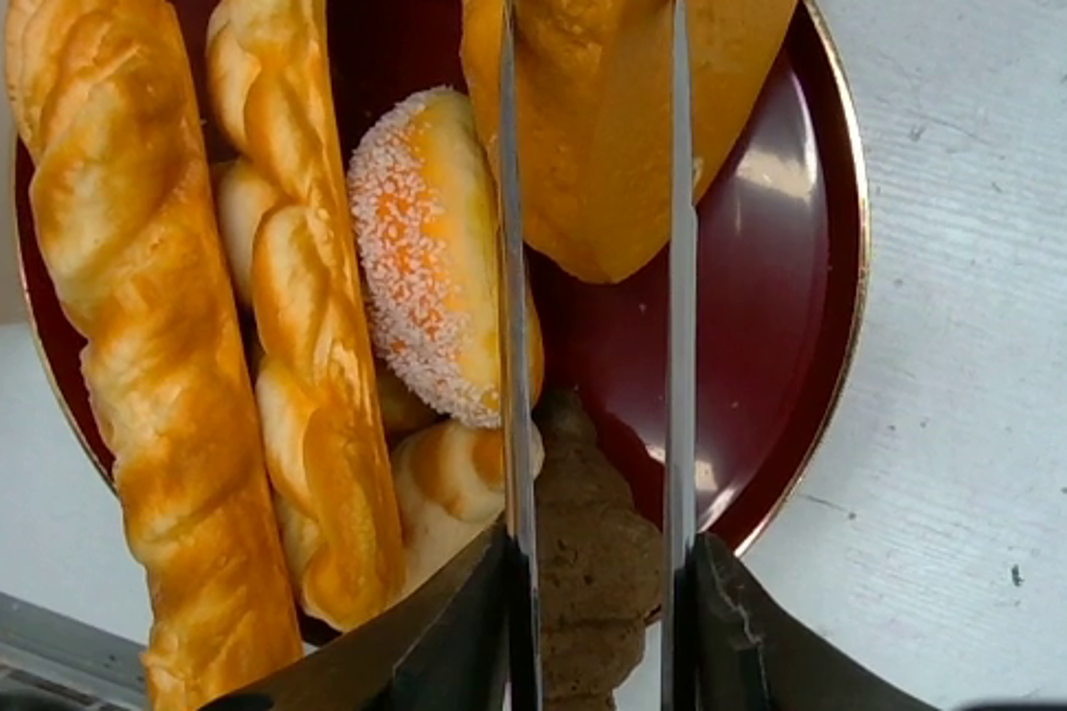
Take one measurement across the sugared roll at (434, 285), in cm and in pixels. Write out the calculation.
True size ≈ 9.2 cm
Endpoints: (408, 100), (453, 419)
Size in the image = √((453 − 408)² + (419 − 100)²) = 322 px
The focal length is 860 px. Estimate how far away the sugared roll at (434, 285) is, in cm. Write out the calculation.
Distance from the camera = focal length × true size / size in the image = 860 × 9.2 / 322 = 24.6 cm
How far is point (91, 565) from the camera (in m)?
0.367
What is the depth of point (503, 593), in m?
0.133
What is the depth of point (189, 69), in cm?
21.7
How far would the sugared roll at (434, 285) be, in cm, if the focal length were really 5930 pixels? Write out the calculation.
Distance from the camera = focal length × true size / size in the image = 5930 × 9.2 / 322 = 169.4 cm
